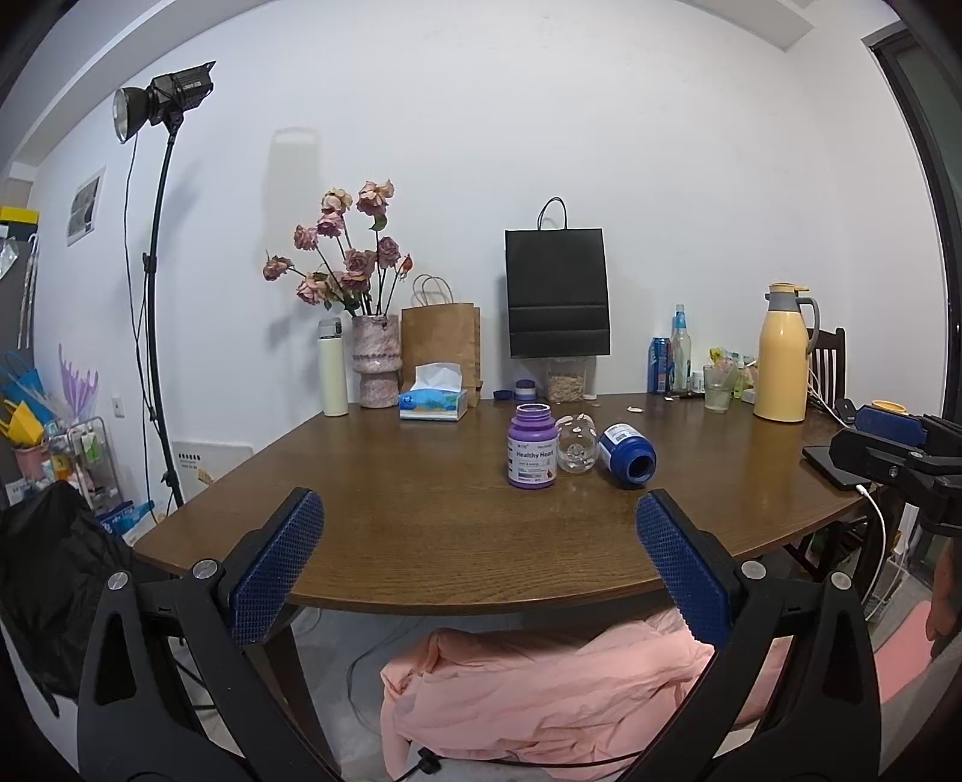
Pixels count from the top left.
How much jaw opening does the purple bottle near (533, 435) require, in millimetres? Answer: About 60 millimetres.
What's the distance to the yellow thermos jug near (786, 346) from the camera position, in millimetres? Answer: About 601 millimetres.
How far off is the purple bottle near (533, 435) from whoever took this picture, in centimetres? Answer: About 44.1 centimetres.
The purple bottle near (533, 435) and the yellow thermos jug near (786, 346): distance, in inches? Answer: About 25.6 inches.
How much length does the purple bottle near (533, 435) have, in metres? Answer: About 0.106 metres.
